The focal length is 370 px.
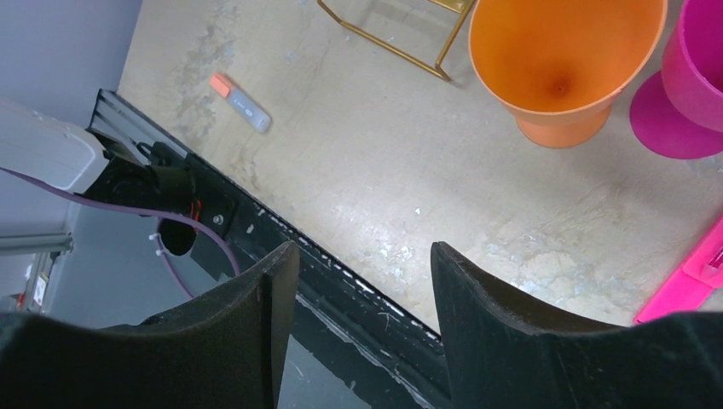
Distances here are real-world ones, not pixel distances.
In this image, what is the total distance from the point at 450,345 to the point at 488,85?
13.4 centimetres

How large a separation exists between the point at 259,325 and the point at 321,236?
0.343 metres

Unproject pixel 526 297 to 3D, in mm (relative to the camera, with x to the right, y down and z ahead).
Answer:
(39, 21, 91)

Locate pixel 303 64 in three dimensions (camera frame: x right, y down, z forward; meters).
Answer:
(-0.078, -0.176, 0.444)

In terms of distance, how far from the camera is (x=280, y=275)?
118 mm

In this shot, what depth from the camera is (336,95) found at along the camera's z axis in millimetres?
424

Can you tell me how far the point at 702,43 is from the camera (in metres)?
0.197

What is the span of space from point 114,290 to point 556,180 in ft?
2.287

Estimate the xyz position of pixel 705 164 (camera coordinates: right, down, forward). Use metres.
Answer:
(0.252, -0.035, 0.273)

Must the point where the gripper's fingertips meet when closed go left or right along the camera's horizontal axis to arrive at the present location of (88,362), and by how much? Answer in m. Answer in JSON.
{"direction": "left", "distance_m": 0.030}

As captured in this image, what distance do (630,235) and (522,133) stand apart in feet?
0.398

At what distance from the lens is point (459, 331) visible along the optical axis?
10.4 cm

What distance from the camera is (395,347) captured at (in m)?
0.390

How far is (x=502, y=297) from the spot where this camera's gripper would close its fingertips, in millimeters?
70

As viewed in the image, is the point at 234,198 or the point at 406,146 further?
the point at 234,198

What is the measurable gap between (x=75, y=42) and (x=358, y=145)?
0.524 m

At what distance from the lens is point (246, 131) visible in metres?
0.489

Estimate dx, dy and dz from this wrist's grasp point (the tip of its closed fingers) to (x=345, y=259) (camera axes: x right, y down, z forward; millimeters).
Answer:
(-24, 40, 272)

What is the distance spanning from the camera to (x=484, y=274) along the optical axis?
106mm

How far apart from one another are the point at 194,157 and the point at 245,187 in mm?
111

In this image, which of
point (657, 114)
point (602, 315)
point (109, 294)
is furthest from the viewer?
point (109, 294)

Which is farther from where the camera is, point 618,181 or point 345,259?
point 345,259

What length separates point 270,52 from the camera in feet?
1.535

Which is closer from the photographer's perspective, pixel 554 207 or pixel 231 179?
pixel 554 207

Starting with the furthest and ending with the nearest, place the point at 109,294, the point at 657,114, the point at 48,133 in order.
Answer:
the point at 109,294, the point at 48,133, the point at 657,114

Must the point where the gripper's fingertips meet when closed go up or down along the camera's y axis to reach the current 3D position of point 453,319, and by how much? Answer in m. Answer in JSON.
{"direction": "down", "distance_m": 0.018}

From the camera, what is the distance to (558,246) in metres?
0.320
